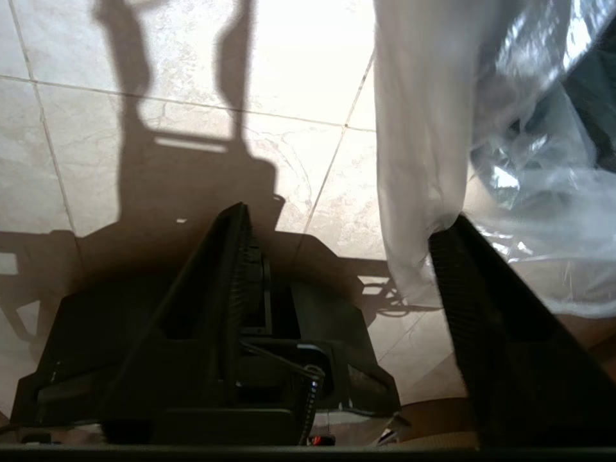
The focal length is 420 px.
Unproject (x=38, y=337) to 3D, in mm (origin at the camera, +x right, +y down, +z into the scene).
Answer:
(-497, 196, 746)

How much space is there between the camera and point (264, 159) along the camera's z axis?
18.99 inches

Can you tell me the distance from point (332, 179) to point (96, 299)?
1.171 ft

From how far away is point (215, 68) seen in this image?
391mm

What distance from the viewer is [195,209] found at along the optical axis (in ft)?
1.75

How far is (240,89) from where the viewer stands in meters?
0.41

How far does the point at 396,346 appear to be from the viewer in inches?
37.71

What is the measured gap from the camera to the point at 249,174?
1.632ft

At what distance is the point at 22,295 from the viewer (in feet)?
2.09

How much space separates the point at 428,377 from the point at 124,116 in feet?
3.41

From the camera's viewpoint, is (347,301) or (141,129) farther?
(347,301)

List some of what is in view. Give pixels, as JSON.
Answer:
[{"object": "new bag", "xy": [421, 160]}]

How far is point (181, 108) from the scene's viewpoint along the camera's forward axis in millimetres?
419

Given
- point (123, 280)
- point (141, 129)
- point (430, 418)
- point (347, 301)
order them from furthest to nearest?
point (430, 418) → point (347, 301) → point (123, 280) → point (141, 129)

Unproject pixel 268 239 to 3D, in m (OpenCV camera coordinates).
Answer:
(-0.058, 0.011, 0.594)

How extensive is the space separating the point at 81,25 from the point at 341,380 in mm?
416

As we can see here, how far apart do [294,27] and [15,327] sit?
698 mm

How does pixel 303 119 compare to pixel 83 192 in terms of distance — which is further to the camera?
pixel 83 192
